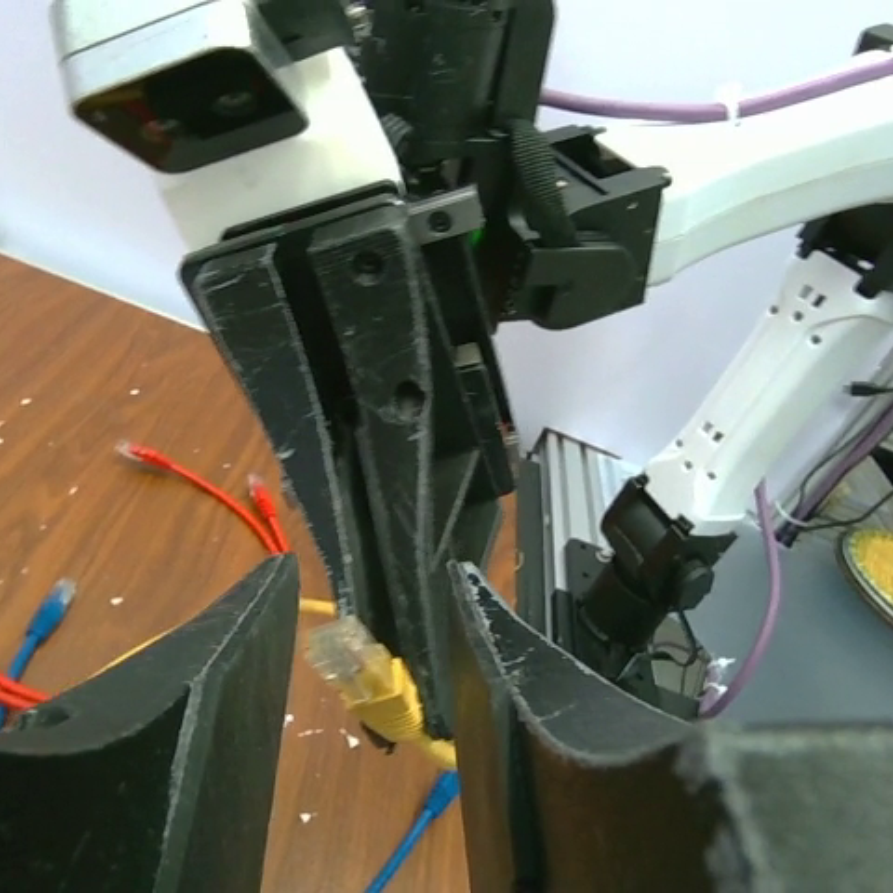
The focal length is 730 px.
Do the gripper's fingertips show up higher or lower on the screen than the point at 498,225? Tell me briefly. The gripper's fingertips are lower in the photo.
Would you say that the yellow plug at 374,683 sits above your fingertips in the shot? No.
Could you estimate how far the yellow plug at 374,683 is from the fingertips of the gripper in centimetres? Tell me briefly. The gap is 2.5 cm.
